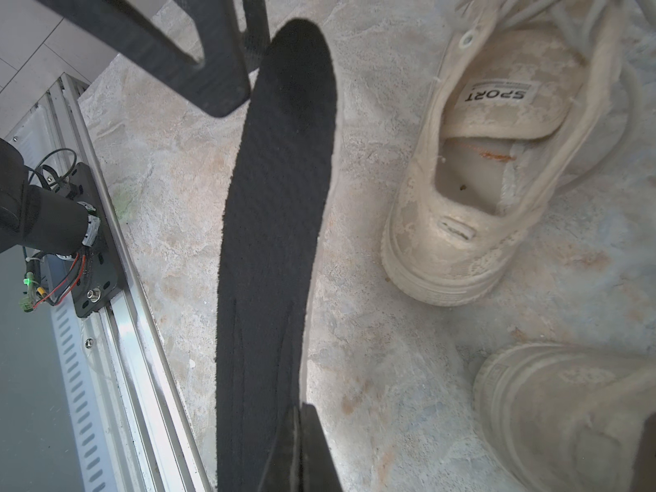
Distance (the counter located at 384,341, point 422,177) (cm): 11.7
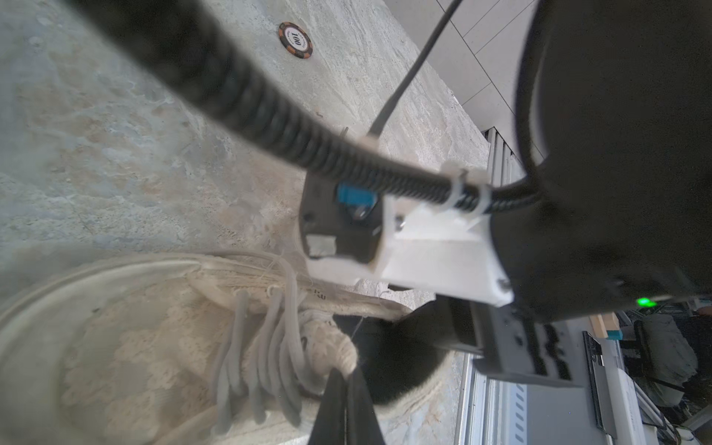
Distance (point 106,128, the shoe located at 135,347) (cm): 12.6
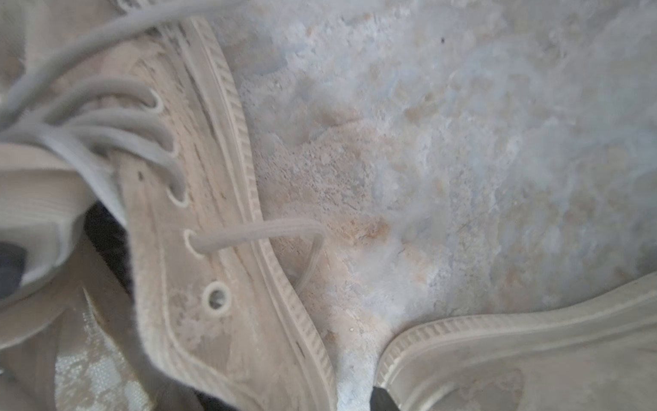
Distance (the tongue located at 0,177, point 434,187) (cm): 16.7
